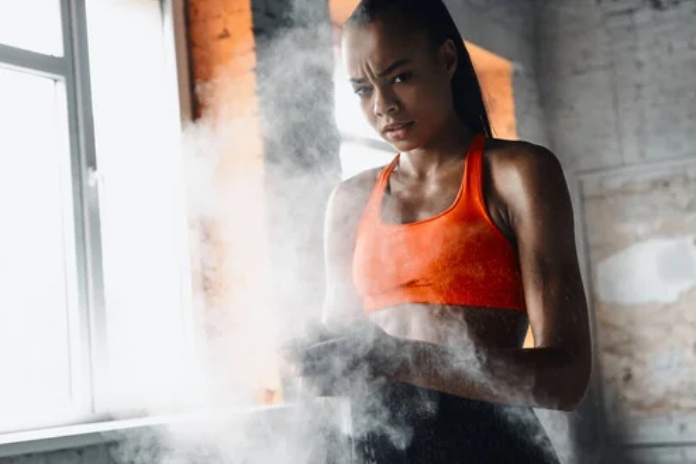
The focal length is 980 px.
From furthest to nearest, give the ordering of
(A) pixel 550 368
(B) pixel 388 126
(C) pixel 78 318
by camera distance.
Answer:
(C) pixel 78 318
(B) pixel 388 126
(A) pixel 550 368

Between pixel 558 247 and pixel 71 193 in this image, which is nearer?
pixel 558 247

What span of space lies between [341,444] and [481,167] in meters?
0.66

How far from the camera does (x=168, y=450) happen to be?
330 cm

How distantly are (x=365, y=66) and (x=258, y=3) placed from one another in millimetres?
2541

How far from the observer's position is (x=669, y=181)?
6.18 metres

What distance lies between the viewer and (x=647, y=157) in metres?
6.25

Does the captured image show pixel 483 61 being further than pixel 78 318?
Yes

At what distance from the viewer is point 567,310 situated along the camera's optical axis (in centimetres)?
144

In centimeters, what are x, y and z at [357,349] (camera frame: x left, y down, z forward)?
(-1, 16, 138)

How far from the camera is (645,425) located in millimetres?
6142

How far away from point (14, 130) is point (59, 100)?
0.23m

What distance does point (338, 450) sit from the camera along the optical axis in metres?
2.17

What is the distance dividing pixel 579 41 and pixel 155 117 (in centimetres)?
354

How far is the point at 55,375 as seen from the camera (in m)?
3.38

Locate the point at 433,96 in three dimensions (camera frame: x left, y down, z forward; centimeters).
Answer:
(-14, -23, 165)

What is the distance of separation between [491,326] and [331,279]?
0.39 m

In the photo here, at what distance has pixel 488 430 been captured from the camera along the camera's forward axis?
1.51m

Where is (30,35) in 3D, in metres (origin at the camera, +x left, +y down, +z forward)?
(1.12, -0.69, 3.50)

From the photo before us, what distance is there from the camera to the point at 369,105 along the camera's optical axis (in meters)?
1.65

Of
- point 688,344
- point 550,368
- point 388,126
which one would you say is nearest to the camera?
point 550,368

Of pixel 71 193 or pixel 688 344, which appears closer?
pixel 71 193

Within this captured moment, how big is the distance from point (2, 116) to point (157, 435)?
119cm
